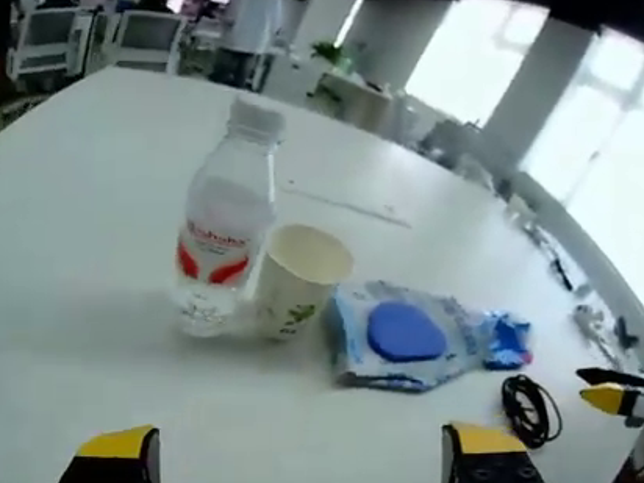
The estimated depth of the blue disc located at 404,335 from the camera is 33 centimeters.
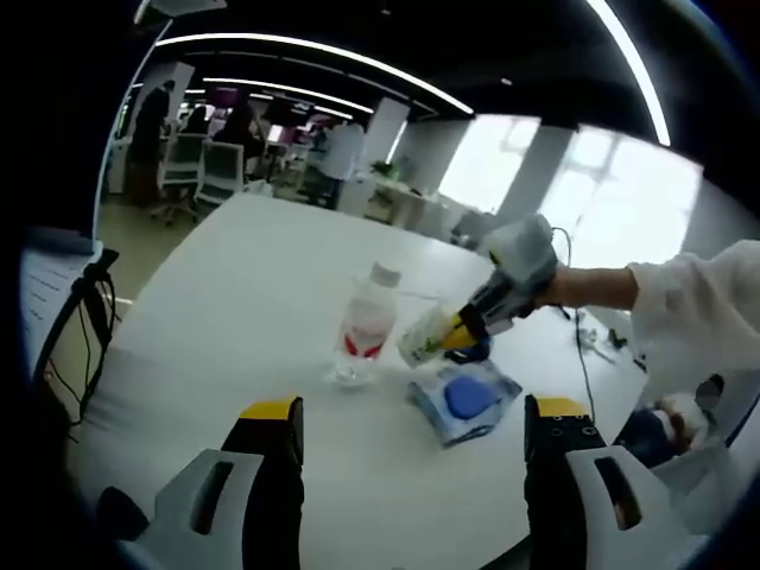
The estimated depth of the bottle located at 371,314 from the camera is 27 centimeters.
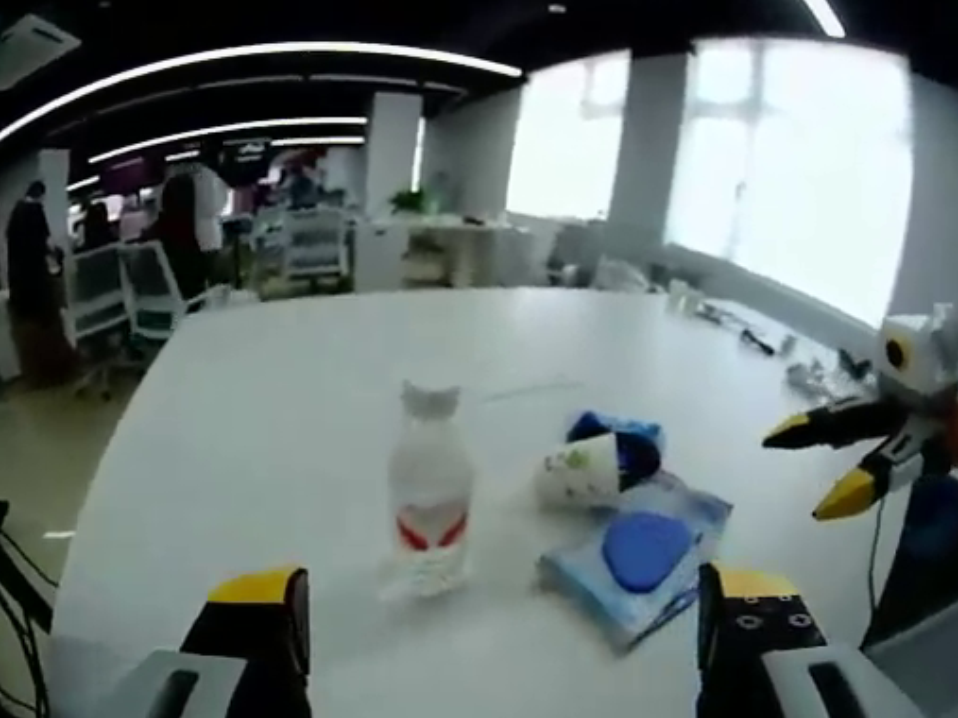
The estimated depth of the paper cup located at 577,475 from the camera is 36 centimeters.
